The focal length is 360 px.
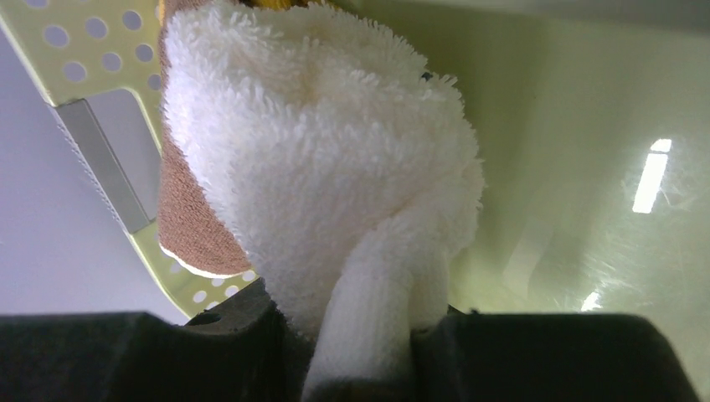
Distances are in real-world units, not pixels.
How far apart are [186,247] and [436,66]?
13.2 centimetres

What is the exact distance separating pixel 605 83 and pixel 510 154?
3.6cm

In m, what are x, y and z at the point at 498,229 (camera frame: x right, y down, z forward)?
(0.058, 0.011, 0.148)

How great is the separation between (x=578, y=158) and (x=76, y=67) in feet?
0.657

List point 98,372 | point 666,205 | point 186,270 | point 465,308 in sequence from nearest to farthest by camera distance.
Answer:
point 98,372 < point 666,205 < point 465,308 < point 186,270

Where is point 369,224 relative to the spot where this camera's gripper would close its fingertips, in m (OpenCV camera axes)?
(0.009, -0.014, -0.069)

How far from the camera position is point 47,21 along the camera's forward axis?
141 millimetres

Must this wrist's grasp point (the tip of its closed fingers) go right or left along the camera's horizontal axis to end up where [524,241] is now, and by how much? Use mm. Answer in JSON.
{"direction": "right", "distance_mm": 73}

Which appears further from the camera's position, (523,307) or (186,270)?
(186,270)

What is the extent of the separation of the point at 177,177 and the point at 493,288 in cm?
14.8

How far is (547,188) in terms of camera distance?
12.6cm

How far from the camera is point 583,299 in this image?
0.141 meters

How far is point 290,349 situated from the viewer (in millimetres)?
82

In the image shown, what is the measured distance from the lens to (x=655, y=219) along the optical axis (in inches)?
4.31

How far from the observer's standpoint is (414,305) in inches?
2.95

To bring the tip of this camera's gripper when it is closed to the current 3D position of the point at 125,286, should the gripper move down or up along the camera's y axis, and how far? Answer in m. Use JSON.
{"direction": "down", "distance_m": 0.038}

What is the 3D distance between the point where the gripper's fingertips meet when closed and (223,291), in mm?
134

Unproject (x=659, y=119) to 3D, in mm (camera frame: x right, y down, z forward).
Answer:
(80, -22, 95)

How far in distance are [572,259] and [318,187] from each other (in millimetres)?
109

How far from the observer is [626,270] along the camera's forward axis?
124 millimetres

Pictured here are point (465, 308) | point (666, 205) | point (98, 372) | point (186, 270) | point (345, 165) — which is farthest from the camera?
point (186, 270)

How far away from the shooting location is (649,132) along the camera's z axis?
9.9 cm

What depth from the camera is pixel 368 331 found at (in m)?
0.062

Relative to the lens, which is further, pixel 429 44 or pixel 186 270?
pixel 186 270

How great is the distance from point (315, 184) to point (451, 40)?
0.246 ft

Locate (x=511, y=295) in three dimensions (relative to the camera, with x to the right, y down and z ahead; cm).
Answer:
(7.0, 4.2, 16.4)

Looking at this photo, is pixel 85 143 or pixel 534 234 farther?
pixel 85 143
